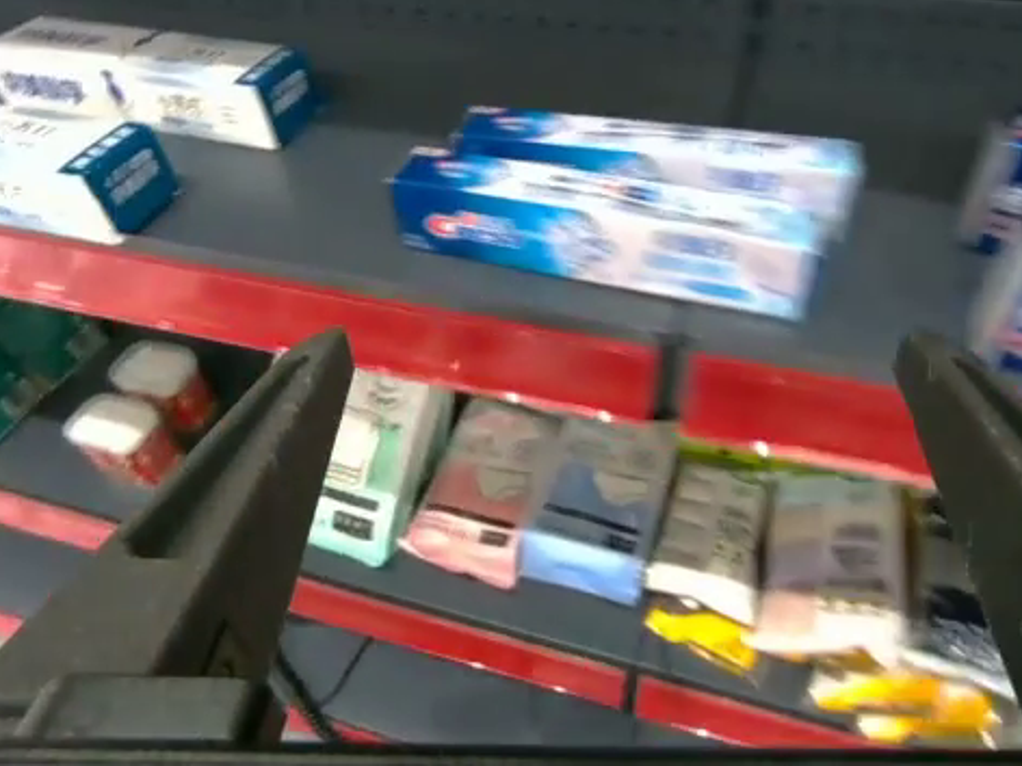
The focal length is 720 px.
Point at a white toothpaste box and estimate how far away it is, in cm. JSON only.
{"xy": [70, 178], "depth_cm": 35.5}
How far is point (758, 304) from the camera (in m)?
0.319
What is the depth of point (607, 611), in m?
0.665
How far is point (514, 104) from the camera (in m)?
0.479
